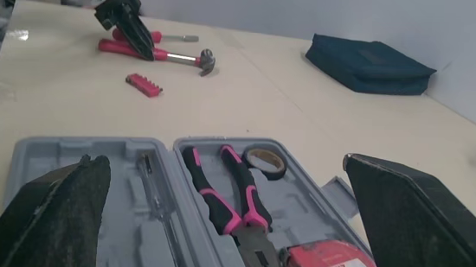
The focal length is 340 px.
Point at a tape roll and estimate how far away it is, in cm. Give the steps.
Location: (266, 159)
Edge pixels: (247, 148), (285, 171)
Span in pixels = sqrt((285 - 247)**2 + (171 - 148)**2) = 44 px
Real span ~ 4.4 cm
Depth = focal length * real span / span in pixels = 340 * 4.4 / 44 = 34.0 cm
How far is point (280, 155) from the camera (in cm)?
34.1
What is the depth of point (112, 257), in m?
0.21
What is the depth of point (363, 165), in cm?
8.8
